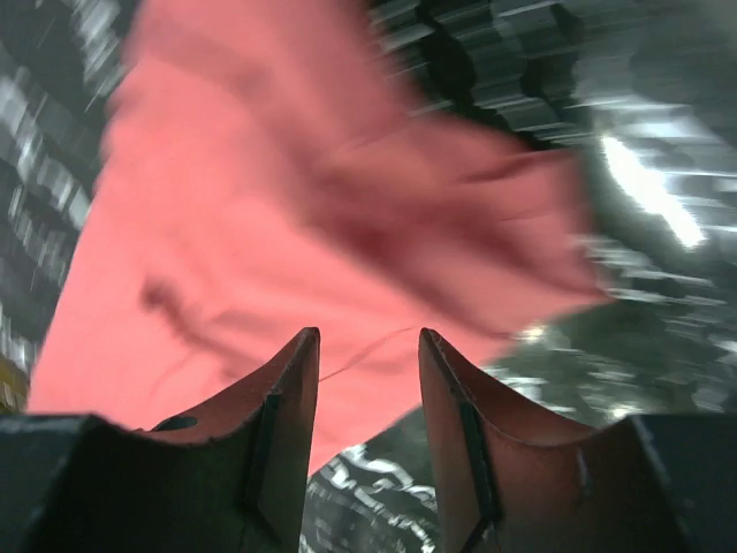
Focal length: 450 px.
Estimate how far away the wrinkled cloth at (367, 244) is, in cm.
25.3
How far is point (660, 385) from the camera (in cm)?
23.4
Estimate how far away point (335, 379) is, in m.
0.30
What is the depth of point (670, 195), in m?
0.19
